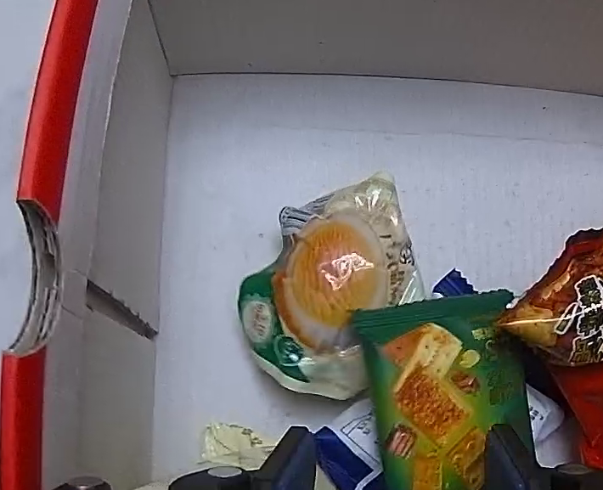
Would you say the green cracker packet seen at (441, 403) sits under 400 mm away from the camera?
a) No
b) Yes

b)

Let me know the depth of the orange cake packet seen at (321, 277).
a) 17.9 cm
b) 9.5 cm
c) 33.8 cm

a)

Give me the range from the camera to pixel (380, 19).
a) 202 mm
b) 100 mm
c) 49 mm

a)

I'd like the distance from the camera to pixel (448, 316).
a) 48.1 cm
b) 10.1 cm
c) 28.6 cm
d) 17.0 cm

d)

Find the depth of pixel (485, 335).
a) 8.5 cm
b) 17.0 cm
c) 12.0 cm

b)

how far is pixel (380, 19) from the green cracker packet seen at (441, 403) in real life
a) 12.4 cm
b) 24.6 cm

a)

